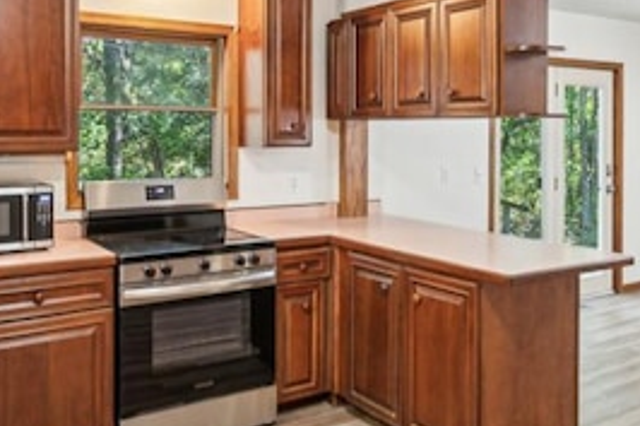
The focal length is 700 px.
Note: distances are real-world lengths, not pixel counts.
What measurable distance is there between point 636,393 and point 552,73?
8.61ft

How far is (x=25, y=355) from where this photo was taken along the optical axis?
2.86 m

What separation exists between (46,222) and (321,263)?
1292 mm

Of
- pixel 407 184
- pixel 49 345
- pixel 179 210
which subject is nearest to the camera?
pixel 49 345

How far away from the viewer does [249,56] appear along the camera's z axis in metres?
3.81

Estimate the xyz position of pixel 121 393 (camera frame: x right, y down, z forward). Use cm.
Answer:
(-83, 74, 305)

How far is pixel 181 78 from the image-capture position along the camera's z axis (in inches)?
151

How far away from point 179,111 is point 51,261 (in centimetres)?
122

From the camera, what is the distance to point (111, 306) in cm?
301

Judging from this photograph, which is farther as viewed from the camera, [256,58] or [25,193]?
[256,58]

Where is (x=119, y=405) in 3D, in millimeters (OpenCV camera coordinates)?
(-842, 794, 3068)

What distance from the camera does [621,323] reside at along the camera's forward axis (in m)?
5.22

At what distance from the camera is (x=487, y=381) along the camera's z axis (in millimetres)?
2821

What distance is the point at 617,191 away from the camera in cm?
592

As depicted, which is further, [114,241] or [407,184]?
[407,184]

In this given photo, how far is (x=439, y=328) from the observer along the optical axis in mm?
3000

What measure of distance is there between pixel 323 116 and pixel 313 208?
55 cm

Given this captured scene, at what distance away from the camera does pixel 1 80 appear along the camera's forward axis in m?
2.98

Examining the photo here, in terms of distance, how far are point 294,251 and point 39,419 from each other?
4.25 feet

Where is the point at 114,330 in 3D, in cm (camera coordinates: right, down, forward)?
(-86, 48, 304)

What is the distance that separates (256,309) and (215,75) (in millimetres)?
1371

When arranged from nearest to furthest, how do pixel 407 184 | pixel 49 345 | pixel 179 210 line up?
1. pixel 49 345
2. pixel 179 210
3. pixel 407 184

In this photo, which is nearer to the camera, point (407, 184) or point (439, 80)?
point (439, 80)
